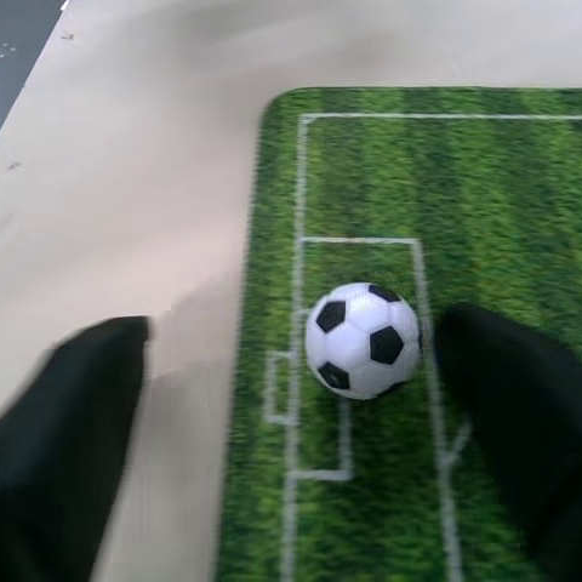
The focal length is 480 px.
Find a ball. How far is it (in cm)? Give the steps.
Position in the image: (361, 344)
Opposite edges: (304, 341), (420, 341)
Span in the image = 420 − 304 = 116 px
True span ≈ 2.1 cm
Distance = focal length × true span / span in the image = 480 × 2.1 / 116 = 8.7 cm
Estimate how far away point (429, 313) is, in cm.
10.4
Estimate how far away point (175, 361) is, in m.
0.102
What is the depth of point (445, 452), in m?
0.089
